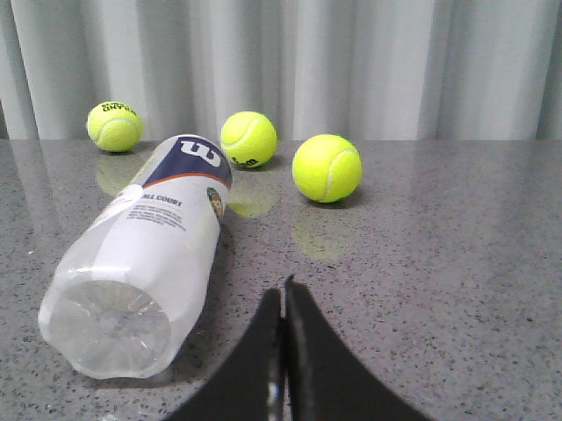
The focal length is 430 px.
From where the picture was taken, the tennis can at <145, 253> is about 0.203 meters away.
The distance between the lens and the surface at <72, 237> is 0.359 meters.
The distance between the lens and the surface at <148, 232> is 0.216 meters.
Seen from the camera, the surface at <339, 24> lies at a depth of 0.593 meters.
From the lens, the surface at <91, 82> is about 0.643 meters away.
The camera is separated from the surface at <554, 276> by 0.303 meters.
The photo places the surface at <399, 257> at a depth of 0.328 meters.
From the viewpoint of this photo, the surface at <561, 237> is 0.359 meters away.
